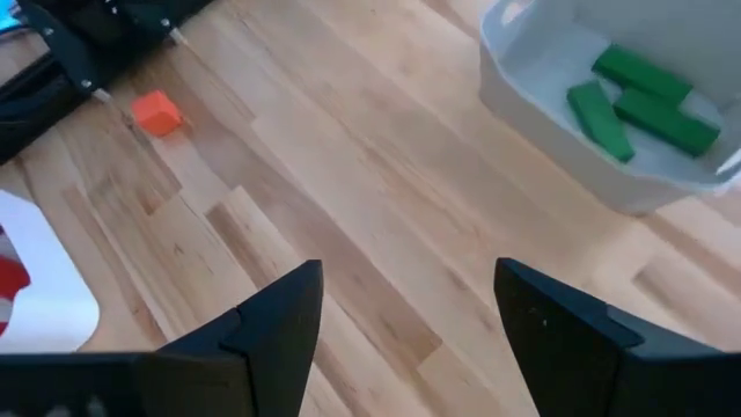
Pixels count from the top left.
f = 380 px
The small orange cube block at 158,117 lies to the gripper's left.
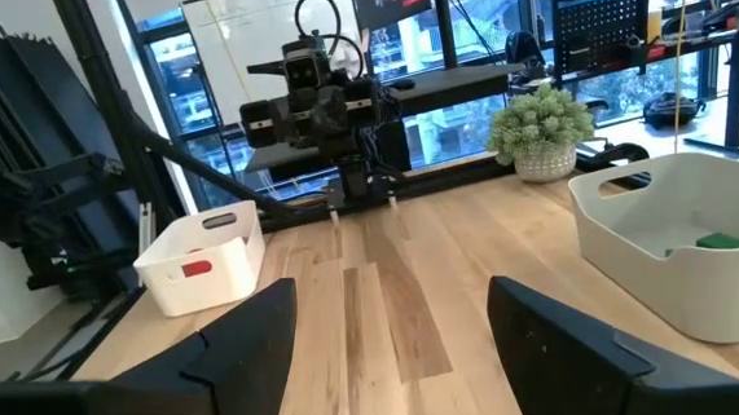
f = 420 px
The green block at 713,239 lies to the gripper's right.
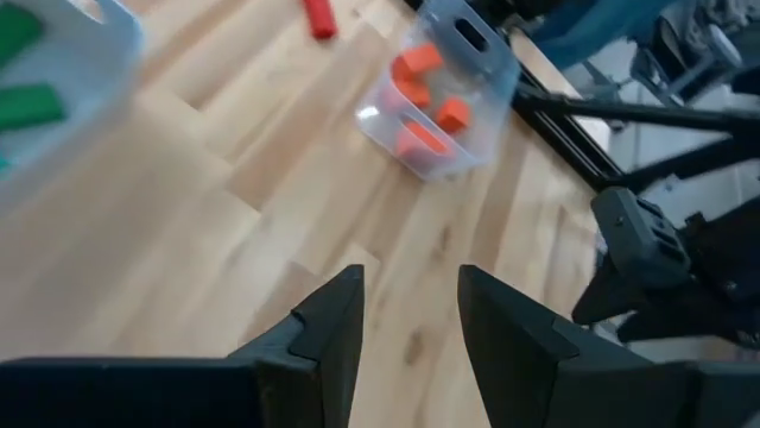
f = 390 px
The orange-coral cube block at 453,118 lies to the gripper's right.
